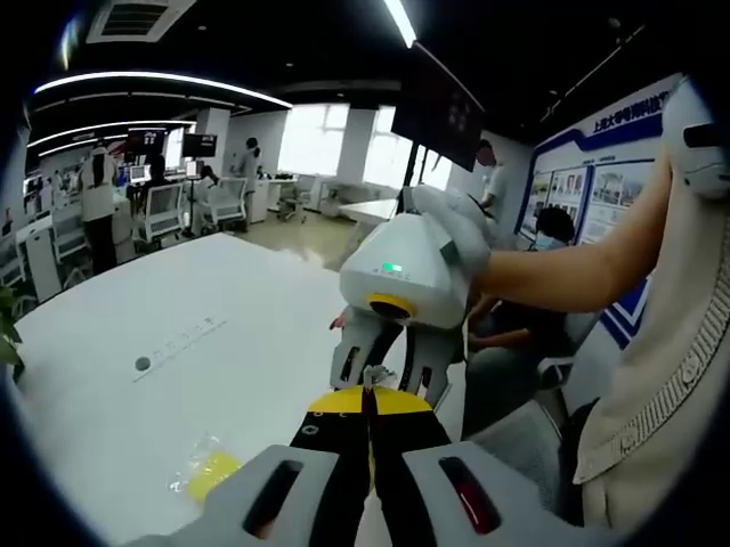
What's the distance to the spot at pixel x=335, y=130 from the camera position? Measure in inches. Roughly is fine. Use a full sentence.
From the viewpoint of this photo, the spot at pixel x=335, y=130 is 179in away.
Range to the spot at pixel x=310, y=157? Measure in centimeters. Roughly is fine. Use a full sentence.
The camera sees the spot at pixel x=310, y=157 at a depth of 486cm.
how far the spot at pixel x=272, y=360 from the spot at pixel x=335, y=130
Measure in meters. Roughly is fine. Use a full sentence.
The distance of the spot at pixel x=272, y=360 from the spot at pixel x=335, y=130 is about 5.27m.
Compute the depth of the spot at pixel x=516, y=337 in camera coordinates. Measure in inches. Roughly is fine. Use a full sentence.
Measured from the camera, the spot at pixel x=516, y=337 is 36in away.
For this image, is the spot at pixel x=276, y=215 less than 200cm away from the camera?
Nope
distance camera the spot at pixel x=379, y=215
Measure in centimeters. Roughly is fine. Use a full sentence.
The spot at pixel x=379, y=215 sits 218cm from the camera.
